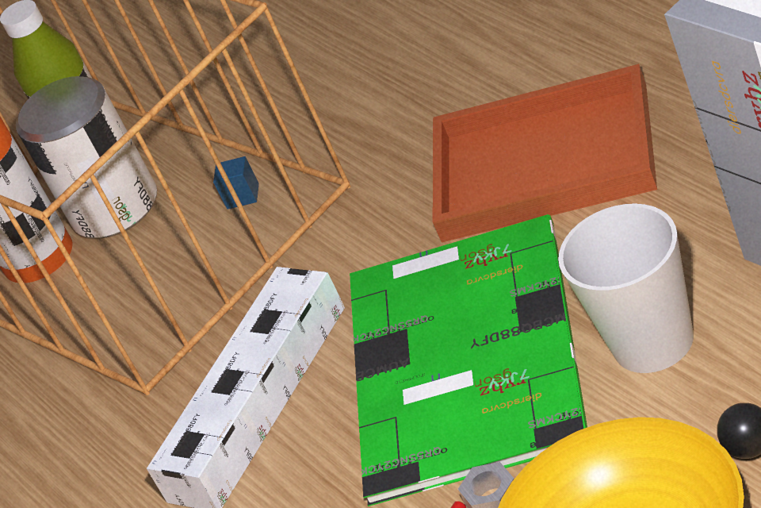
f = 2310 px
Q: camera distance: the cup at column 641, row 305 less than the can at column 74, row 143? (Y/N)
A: Y.
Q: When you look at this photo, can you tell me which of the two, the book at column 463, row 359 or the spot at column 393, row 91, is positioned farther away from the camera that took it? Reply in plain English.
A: Checking the book at column 463, row 359 against the spot at column 393, row 91, the farther from the camera turns out to be the spot at column 393, row 91.
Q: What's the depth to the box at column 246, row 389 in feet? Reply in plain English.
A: The box at column 246, row 389 has a depth from the camera of 5.1 feet.
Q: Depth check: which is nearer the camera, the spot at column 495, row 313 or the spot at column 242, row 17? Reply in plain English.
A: When the spot at column 495, row 313 and the spot at column 242, row 17 are compared by distance to the camera, the closer is the spot at column 495, row 313.
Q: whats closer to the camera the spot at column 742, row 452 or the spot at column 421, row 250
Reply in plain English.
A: Of the spot at column 742, row 452 and the spot at column 421, row 250, nearest the camera position is the spot at column 742, row 452.
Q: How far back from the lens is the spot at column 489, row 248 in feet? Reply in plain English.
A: The spot at column 489, row 248 lies at roughly 5.3 feet from the camera.
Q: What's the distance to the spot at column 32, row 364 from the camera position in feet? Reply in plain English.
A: Along the camera's viewing axis, the spot at column 32, row 364 is 5.6 feet out.
